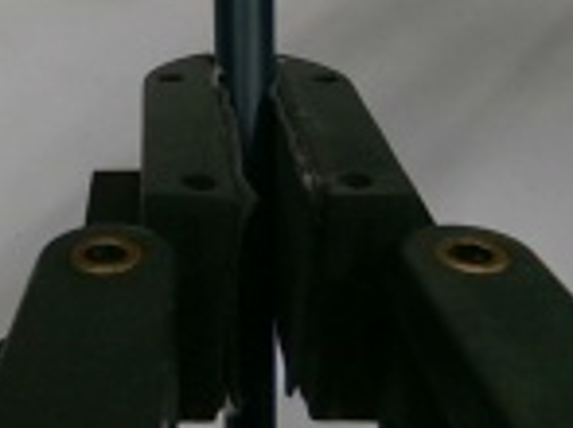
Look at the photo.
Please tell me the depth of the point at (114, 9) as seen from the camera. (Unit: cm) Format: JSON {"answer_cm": 18.9}
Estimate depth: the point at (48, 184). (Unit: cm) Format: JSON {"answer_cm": 15.9}
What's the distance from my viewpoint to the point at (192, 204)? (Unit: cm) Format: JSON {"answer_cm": 7.8}
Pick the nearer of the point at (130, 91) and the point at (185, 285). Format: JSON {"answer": "point at (185, 285)"}
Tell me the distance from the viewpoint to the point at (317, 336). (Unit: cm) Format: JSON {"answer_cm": 8.4}
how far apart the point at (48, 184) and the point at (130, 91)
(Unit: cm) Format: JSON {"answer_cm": 3.0}
